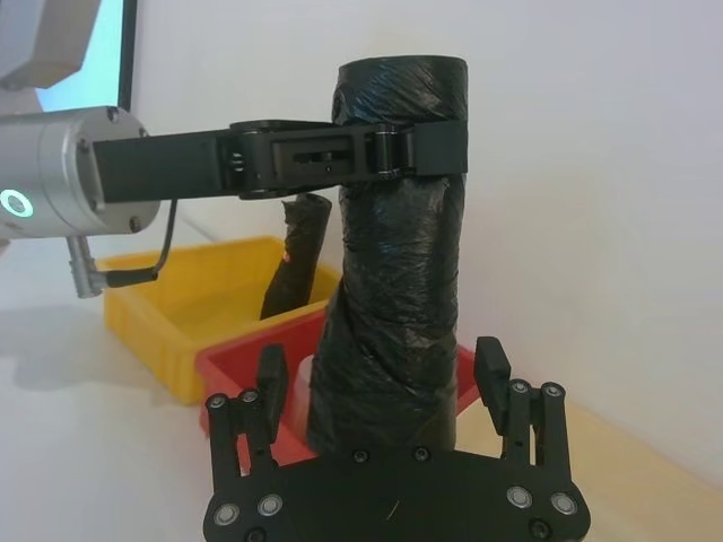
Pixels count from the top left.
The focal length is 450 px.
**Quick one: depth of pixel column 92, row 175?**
0.172 m

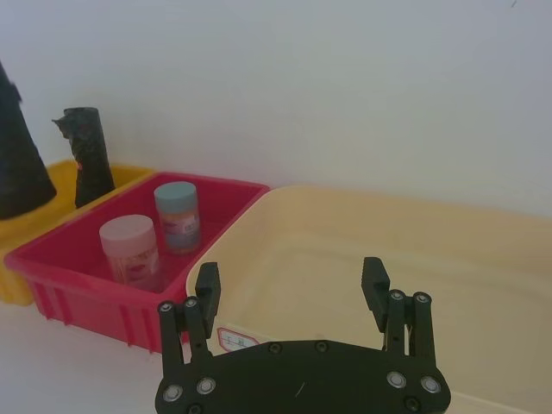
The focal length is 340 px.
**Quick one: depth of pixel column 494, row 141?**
0.353 m

